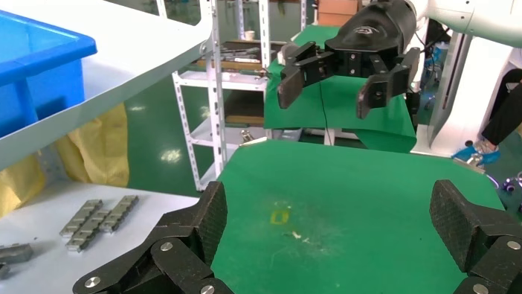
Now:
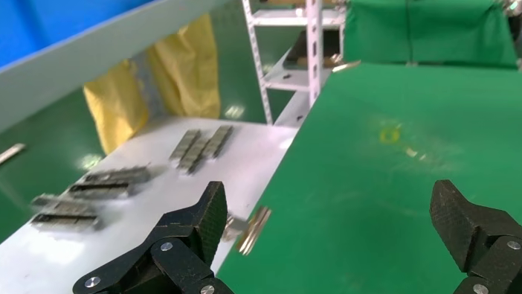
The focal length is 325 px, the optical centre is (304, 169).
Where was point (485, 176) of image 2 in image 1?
[357, 259]
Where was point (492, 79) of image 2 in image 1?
[379, 160]
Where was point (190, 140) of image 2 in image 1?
[88, 211]
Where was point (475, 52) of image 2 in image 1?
[381, 125]
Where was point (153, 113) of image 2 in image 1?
[51, 179]
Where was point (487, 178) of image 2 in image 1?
[358, 261]
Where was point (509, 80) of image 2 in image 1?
[393, 161]
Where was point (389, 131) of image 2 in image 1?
[280, 212]
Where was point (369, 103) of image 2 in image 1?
[267, 182]
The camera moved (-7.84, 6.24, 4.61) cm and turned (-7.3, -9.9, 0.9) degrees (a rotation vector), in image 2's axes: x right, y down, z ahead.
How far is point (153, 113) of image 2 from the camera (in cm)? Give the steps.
Same point in image 1: (51, 179)
Lens distortion: small
Without the rotation = (51, 179) rotated by (7.3, 9.9, -0.9) degrees = (130, 142)
Disparity in y = 142 - 113 = 29 px
Pixels from centre = 142 - 169 = -27 px
Depth = (focal length × move down - pixels from centre × move ahead) / disparity = (325 × 6.24 - (-27) × 4.61) / 29 = (2028 - (-124.47)) / 29 = 2152.47 / 29 = 74.2 cm
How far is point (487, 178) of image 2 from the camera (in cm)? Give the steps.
Same point in image 1: (358, 261)
Lens distortion: small
Without the rotation = (358, 261) rotated by (7.3, 9.9, -0.9) degrees = (417, 219)
Disparity in x = 417 - 487 = -70 px
Pixels from centre = 417 - 304 = 113 px
Depth = (focal length × move right - pixels from centre × move ahead) / disparity = (325 × (-7.84) - 113 × 4.61) / (-70) = (-2548 - 520.93) / (-70) = -3068.93 / (-70) = 43.8 cm
